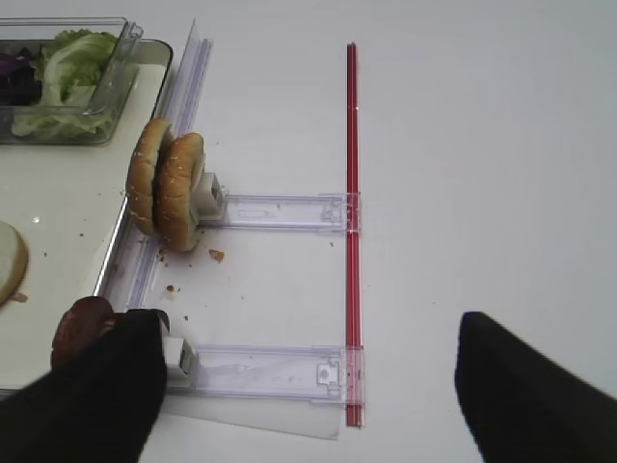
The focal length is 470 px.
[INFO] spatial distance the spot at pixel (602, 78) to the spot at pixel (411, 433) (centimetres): 41.4
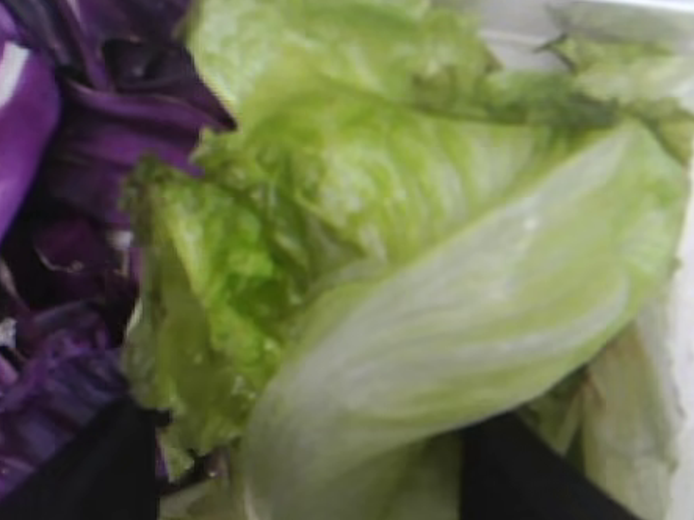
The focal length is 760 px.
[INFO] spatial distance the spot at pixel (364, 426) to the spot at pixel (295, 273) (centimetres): 2.6
